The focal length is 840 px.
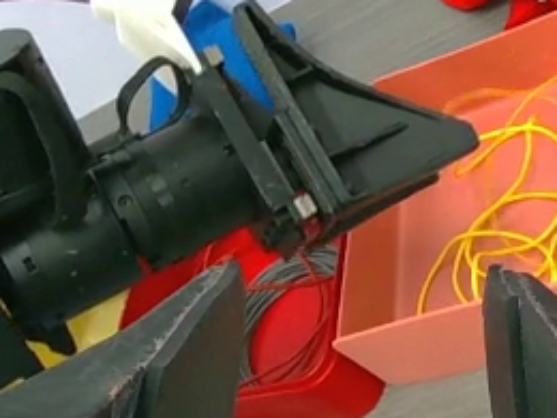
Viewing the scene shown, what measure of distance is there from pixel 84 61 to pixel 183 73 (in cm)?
52.8

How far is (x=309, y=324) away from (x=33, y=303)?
0.262 meters

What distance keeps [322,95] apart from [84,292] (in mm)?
127

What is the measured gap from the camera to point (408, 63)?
0.647 metres

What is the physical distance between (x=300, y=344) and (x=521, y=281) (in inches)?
17.09

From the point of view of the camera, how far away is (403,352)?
46.0cm

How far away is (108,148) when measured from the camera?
0.358m

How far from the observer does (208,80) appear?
0.360 meters

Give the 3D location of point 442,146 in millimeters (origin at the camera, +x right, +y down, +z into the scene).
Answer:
(73, -28, 368)

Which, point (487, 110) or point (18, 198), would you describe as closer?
point (18, 198)

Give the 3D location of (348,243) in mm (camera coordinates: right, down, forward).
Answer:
(43, 20, 503)

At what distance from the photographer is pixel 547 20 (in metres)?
0.500

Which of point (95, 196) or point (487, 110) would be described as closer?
point (95, 196)

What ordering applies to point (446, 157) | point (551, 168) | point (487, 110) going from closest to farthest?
point (446, 157) < point (551, 168) < point (487, 110)

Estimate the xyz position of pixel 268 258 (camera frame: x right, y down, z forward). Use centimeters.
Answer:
(-0.5, 3.6, 62.4)

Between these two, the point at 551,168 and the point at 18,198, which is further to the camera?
the point at 551,168

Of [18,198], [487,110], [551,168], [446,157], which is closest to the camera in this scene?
[18,198]

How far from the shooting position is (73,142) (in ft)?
1.046

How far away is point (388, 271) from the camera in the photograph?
532 millimetres

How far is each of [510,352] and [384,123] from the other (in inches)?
9.60

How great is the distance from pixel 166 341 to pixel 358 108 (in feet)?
0.881

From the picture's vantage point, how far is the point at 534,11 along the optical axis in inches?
22.35

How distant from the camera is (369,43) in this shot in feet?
2.269
